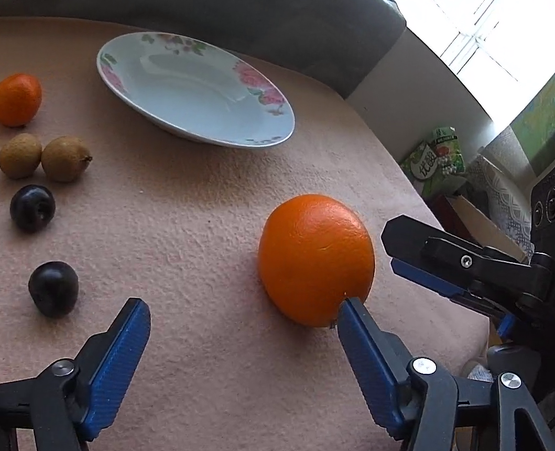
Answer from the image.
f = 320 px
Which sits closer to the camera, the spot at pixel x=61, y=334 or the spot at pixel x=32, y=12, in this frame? the spot at pixel x=61, y=334
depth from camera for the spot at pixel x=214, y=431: approx. 11.8 cm
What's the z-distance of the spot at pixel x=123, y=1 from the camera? approx. 24.1 cm
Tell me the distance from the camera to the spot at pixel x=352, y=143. approx. 40.6 cm
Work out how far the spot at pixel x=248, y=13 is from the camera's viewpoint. approx. 32.9 cm
